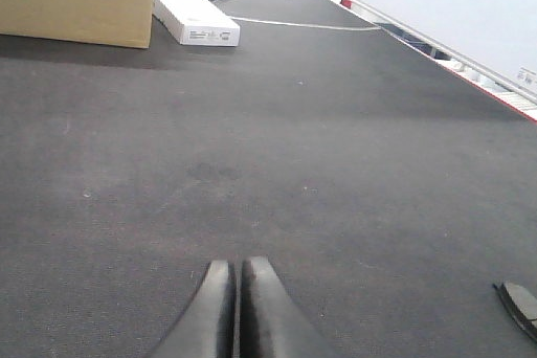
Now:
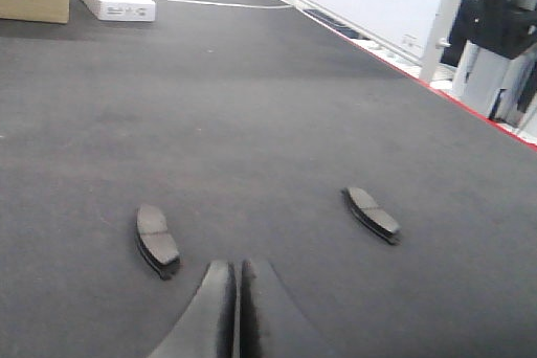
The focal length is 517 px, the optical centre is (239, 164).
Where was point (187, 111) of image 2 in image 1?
[288, 163]
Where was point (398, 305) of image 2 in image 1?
out of view
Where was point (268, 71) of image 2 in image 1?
[369, 110]
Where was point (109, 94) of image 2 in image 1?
[200, 139]
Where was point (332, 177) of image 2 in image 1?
[476, 263]
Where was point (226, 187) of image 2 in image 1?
[351, 276]
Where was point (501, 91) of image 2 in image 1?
out of view
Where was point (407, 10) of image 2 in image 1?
[526, 42]
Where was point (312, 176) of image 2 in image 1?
[451, 261]
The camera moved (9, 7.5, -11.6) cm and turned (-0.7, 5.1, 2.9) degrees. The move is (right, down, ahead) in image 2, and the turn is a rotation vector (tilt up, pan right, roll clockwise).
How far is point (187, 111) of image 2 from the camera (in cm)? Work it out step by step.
In image 1: (288, 163)
Lens distortion: small
With the camera's turn undone = (288, 163) rotated by (0.7, -5.1, -2.9) degrees = (242, 155)
Shift in x = 242 - 187 = 55 px
Pixels from centre = 242 - 239 = 3 px
Depth = (focal length · move right - pixels from centre · move ahead) / shift = (517 · 9 - 3 · (-11.6)) / 55 = (4653 - (-34.8)) / 55 = 4687.8 / 55 = 85.2 cm
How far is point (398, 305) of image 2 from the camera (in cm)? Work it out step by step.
In image 1: out of view, so can't triangulate
Estimated depth ≈ 52.8 cm
